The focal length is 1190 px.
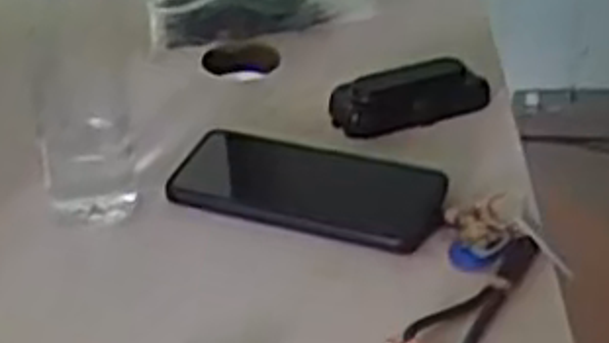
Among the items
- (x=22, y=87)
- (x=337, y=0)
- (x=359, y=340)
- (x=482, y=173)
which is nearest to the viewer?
(x=359, y=340)

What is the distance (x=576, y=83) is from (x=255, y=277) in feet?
6.27

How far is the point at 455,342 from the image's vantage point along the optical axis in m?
0.64

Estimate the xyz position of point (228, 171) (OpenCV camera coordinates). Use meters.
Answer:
(-0.051, 0.000, 0.785)

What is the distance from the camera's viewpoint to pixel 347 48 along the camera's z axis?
96.8 centimetres

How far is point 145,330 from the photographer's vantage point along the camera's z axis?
2.183 feet

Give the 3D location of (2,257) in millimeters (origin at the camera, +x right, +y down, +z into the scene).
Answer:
(-183, 52, 710)

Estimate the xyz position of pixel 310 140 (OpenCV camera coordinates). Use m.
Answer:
(0.004, -0.022, 0.830)

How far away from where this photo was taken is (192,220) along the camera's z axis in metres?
0.76

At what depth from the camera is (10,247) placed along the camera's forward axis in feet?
2.36

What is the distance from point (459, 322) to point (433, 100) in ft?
0.78

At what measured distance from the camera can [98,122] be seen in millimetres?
746

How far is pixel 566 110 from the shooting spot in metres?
2.51

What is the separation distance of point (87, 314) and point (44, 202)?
0.09 metres

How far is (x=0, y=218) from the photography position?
0.72 meters

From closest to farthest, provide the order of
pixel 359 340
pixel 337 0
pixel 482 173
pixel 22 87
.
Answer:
pixel 359 340 → pixel 22 87 → pixel 482 173 → pixel 337 0

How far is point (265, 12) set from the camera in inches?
39.74

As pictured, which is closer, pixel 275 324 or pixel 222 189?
pixel 275 324

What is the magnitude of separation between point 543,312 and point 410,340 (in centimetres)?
7.9

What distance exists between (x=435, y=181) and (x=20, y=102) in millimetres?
270

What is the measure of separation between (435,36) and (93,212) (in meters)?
0.38

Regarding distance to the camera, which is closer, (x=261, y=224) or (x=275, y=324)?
(x=275, y=324)

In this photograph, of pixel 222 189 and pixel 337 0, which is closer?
pixel 222 189
